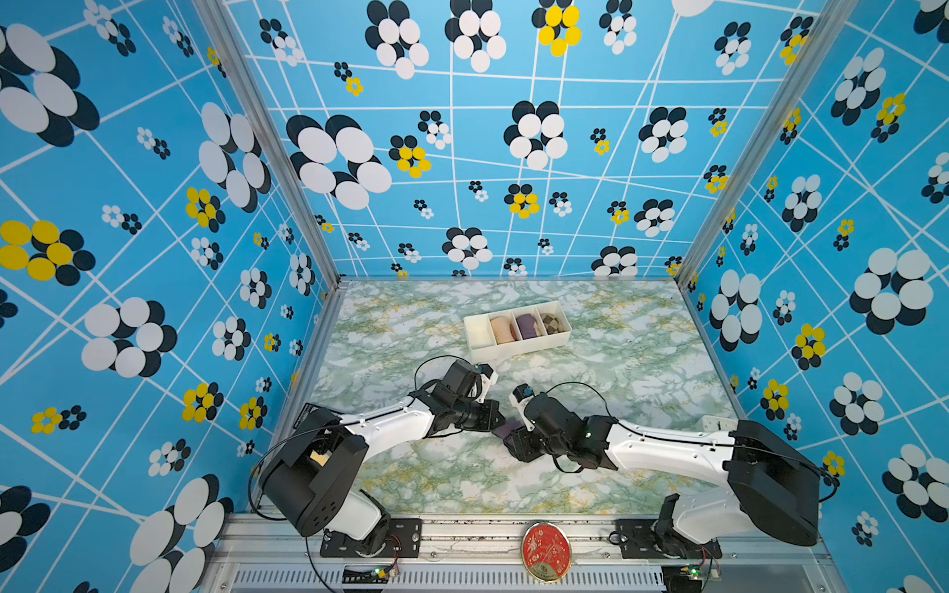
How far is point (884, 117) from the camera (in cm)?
63.3
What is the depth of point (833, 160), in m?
0.73
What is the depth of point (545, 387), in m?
0.97
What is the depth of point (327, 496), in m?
0.44
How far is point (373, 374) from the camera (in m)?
1.00
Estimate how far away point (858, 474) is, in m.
0.68
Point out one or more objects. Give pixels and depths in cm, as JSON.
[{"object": "pink rolled sock", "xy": [504, 332], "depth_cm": 101.7}, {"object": "brown patterned rolled sock", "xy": [552, 325], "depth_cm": 103.9}, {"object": "white divided organizer tray", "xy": [494, 333], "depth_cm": 100.4}, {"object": "purple rolled sock", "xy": [526, 322], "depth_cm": 104.8}, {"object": "red round badge", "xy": [546, 549], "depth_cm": 70.7}]
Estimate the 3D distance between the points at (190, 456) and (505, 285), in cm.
88.9
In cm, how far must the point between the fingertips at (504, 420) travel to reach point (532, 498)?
17.7
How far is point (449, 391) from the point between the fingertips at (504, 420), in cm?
22.0
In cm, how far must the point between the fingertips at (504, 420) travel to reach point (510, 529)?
22.7
